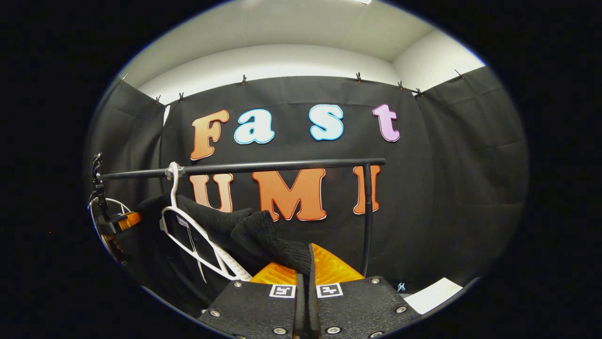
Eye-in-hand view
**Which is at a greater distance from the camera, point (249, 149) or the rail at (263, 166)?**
point (249, 149)

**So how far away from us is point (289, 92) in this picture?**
30.8 inches

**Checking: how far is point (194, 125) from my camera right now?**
29.9 inches

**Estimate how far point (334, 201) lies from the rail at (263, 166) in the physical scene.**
22.8 inches

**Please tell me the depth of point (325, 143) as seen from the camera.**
29.8 inches

